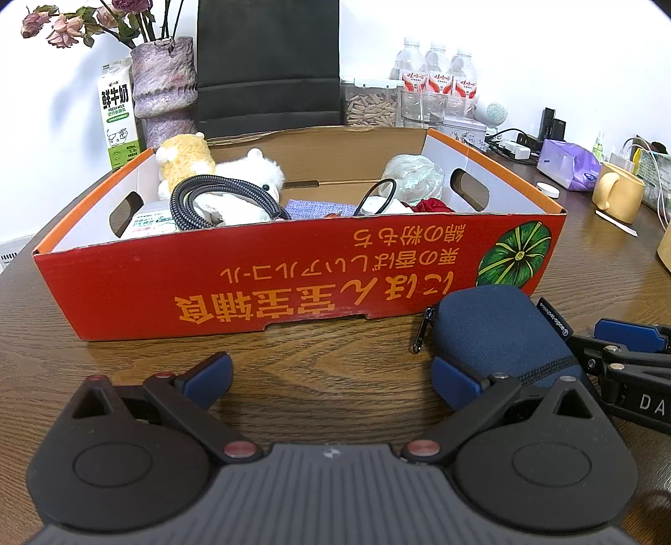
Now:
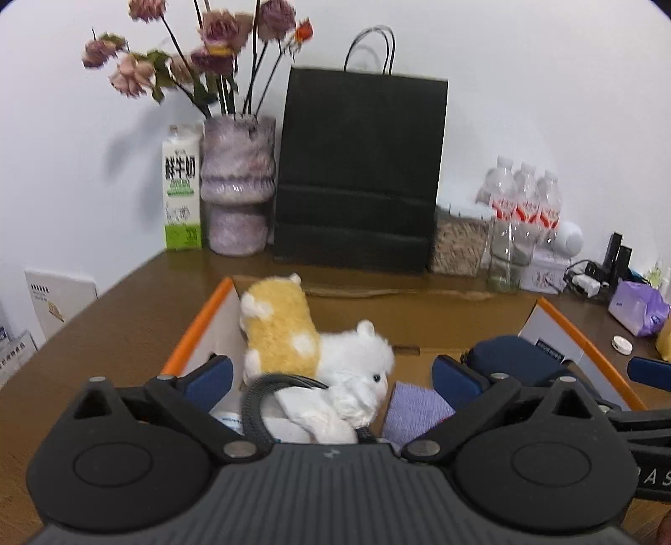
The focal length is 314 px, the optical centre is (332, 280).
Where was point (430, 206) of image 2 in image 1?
[335, 81]
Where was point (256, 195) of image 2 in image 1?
[181, 101]
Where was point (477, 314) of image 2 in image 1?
[366, 144]
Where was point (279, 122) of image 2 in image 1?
[194, 38]
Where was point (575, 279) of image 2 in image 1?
[500, 143]
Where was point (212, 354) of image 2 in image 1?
[134, 192]
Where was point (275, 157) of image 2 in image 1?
[195, 68]
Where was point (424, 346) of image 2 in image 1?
[322, 180]
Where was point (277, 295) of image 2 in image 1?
[182, 142]
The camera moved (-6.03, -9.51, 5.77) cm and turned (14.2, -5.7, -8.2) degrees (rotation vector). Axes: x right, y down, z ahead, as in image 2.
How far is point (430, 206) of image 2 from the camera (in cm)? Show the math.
In image 1: (335, 81)
Lens distortion: too large to triangulate
Estimated depth ≈ 47.2 cm
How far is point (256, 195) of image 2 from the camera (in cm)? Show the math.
In image 1: (181, 101)
Lens distortion: too large to triangulate
Estimated depth ≈ 48.8 cm
